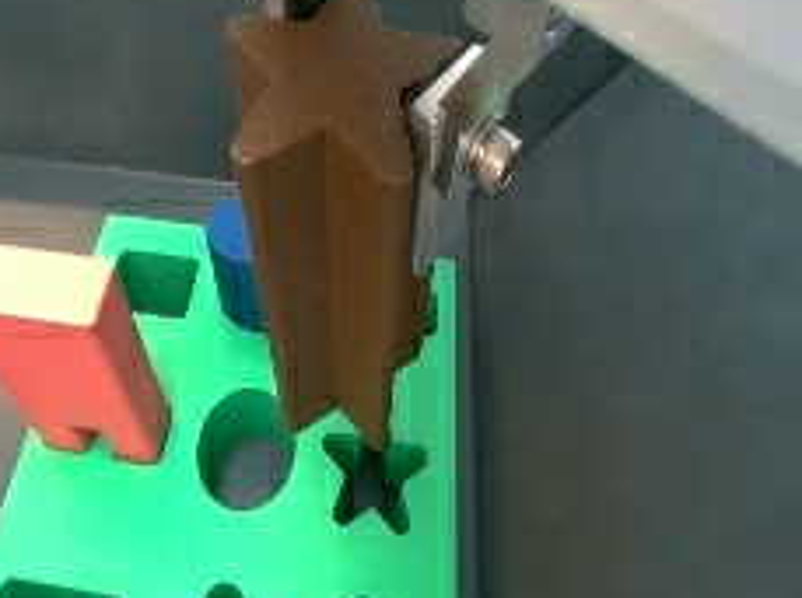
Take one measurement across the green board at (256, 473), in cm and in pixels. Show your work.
Real span ≈ 23.1 cm
Edges: (15, 473), (457, 473)
Span in pixels = 457 − 15 = 442 px
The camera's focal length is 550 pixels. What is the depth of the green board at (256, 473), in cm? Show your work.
Depth = focal length × real span ÷ span in pixels = 550 × 23.1 ÷ 442 = 28.7 cm
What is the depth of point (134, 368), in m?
0.248
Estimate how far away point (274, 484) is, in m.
0.328
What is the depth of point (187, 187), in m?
0.442
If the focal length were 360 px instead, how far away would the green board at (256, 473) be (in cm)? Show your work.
Depth = focal length × real span ÷ span in pixels = 360 × 23.1 ÷ 442 = 18.8 cm
